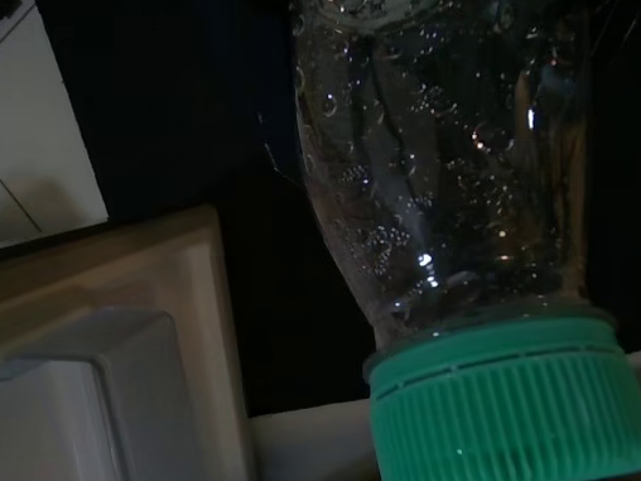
Does the camera see the surface at (100,208) from a shorter distance than the surface at (24,280)? Write 1 for yes and 0 for no.

0

Is the surface at (139,256) in front of the surface at (8,216), as seen from the camera? Write 1 for yes and 0 for no.

1

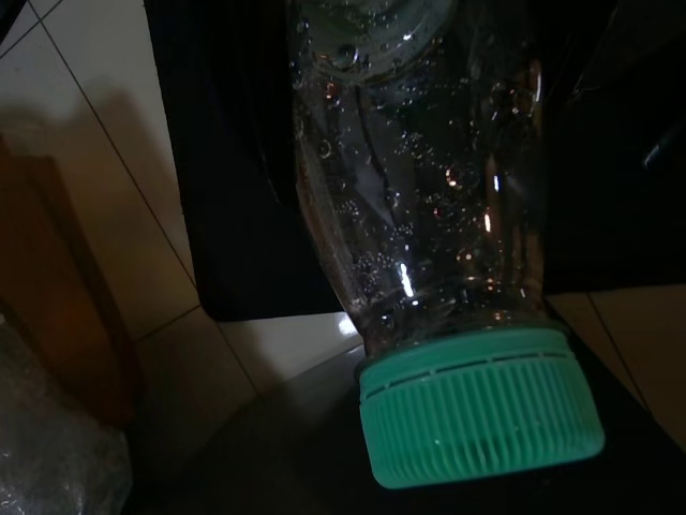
Is the surface at (78,120) in front of the surface at (68,401), as seen from the camera? Write 1 for yes and 0 for no.

0

